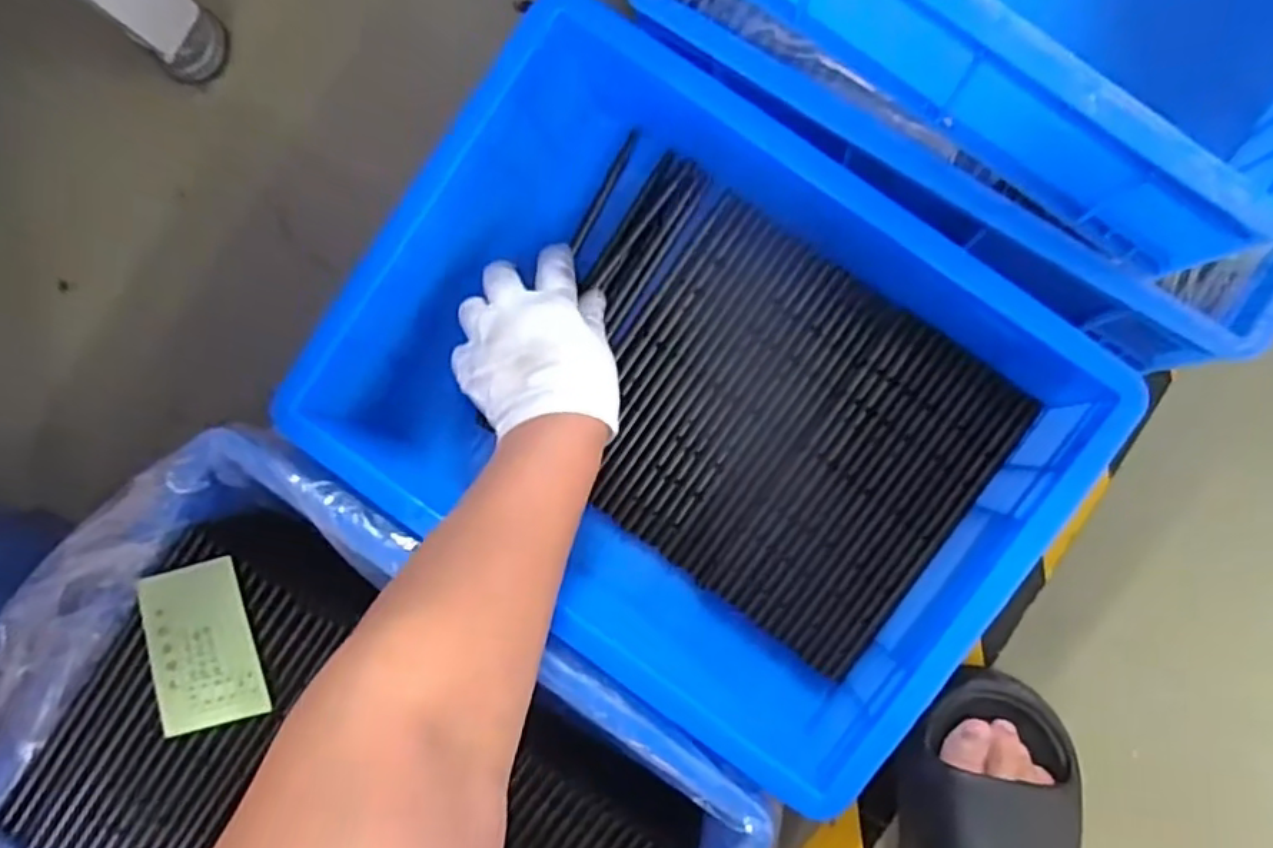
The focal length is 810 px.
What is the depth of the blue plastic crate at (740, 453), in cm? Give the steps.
Edges: (402, 196), (1004, 609)
Physical span ≈ 45.6 cm
Span in pixels = √((1004 - 402)² + (609 - 196)²) = 730 px
Depth = focal length × physical span / span in pixels = 810 × 45.6 / 730 = 50.6 cm
